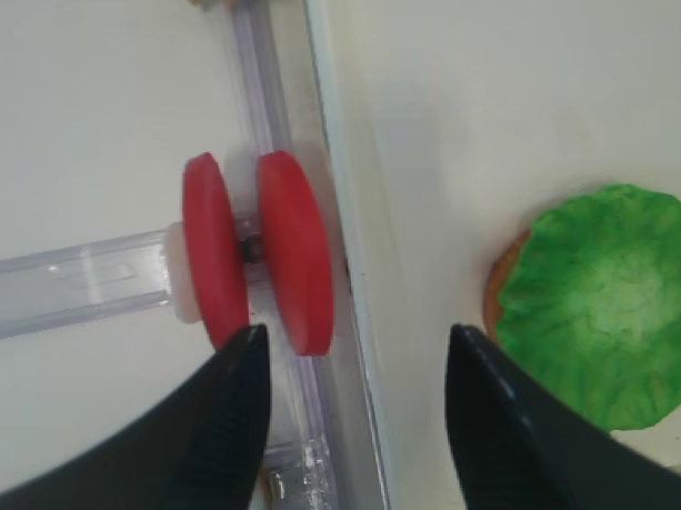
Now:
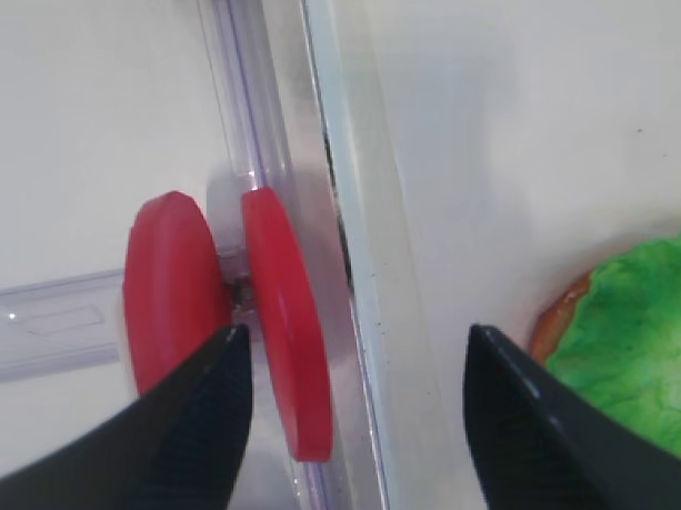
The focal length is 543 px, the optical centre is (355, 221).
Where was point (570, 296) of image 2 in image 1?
[516, 244]
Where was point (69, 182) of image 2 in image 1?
[111, 160]
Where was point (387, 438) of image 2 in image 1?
[373, 370]
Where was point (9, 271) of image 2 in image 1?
[59, 234]
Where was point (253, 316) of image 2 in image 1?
[263, 266]
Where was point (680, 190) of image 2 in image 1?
[599, 160]
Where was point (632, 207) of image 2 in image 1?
[563, 174]
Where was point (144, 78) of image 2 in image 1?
[173, 75]
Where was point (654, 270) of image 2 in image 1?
[580, 220]
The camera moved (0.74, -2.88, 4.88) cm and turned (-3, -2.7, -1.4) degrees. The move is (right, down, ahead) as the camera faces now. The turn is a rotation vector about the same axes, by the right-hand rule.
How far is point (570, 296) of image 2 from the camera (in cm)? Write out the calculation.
Same point in image 1: (516, 244)
Lens distortion: small
Without the rotation = (516, 244) rotated by (3, 2.7, 1.4) degrees = (544, 220)
Shift in y = 220 - 296 = -76 px
Pixels from centre = 220 - 221 = -1 px
Depth = (focal length * move down - pixels from centre * move ahead) / shift = (543 * (-2.88) - (-1) * 4.88) / (-76) = (-1563.84 - (-4.88)) / (-76) = -1558.96 / (-76) = 20.5 cm
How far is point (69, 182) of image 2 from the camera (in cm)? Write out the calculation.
Same point in image 1: (111, 160)
Lens distortion: small
Without the rotation = (111, 160) rotated by (3, 2.7, 1.4) degrees = (141, 127)
Shift in x = 141 - 69 = 72 px
Pixels from centre = 141 - 355 = -214 px
Depth = (focal length * move right - pixels from centre * move ahead) / shift = (543 * 0.74 - (-214) * 4.88) / 72 = (401.82 - (-1044.32)) / 72 = 1446.14 / 72 = 20.1 cm
